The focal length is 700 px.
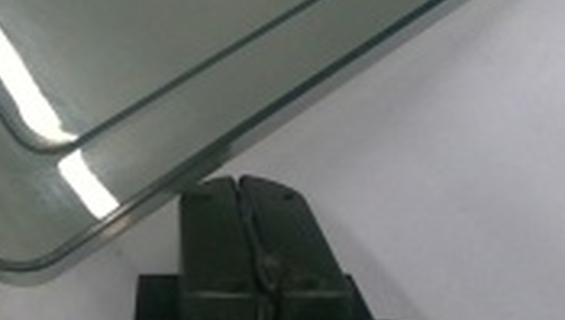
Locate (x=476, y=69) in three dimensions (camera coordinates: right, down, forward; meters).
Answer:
(0.033, -0.016, 0.130)

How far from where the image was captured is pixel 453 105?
127 mm

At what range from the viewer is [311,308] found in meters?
0.077

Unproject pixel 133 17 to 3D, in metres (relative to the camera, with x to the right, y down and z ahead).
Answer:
(-0.026, -0.025, 0.120)

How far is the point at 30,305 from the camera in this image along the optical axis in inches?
4.16

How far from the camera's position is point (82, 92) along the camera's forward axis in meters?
0.114

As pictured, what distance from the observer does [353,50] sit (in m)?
0.124

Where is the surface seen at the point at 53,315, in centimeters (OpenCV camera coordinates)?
(-3.6, 2.4, 10.6)

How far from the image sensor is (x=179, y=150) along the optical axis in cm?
11.6

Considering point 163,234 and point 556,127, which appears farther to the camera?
point 556,127

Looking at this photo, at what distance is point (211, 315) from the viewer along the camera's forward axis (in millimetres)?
76

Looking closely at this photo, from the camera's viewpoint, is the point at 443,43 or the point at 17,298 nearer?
the point at 17,298

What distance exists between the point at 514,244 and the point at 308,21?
0.051 metres

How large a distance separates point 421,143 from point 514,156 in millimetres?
16

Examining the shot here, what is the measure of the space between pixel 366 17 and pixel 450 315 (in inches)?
2.09

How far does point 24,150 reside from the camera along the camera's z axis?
0.109 meters

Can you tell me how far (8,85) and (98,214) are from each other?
2.6 cm

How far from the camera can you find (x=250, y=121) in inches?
4.63

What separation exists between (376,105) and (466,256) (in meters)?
0.029

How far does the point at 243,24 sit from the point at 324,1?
0.015m
